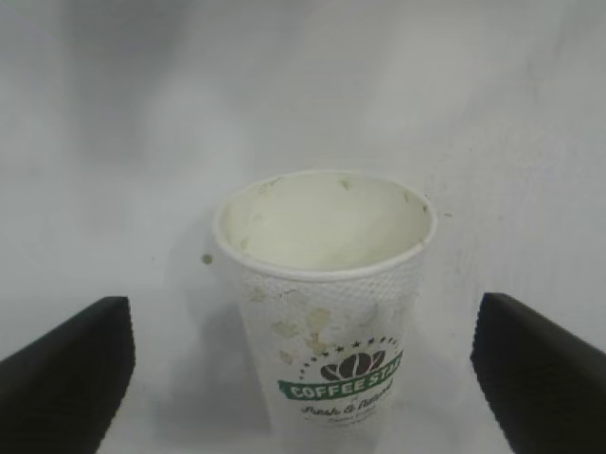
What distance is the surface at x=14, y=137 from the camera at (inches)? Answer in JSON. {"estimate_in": 9.7}
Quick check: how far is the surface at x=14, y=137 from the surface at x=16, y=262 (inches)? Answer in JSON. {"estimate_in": 2.9}
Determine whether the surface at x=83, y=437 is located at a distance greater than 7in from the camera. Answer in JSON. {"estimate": false}
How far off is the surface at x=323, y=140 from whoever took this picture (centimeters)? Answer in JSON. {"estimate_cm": 24.1}
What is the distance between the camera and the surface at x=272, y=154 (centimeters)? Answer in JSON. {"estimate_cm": 24.4}
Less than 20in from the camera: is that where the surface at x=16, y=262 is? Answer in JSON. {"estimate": true}
